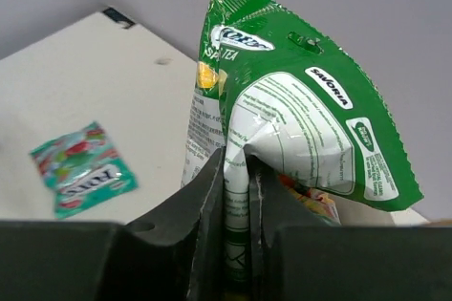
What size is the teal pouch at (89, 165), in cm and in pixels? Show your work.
Actual span ~ 13.2 cm
Endpoints: (45, 184), (118, 154)
Apparent span = sqrt((118 - 45)**2 + (184 - 154)**2) = 79 px
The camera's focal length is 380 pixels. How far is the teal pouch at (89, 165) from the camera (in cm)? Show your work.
Distance = focal length * actual span / apparent span = 380 * 13.2 / 79 = 63.5 cm
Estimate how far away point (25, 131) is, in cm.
72.1
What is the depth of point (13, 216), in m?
0.612
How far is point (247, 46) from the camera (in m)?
0.149
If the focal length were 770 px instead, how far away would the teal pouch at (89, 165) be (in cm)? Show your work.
Distance = focal length * actual span / apparent span = 770 * 13.2 / 79 = 128.7 cm
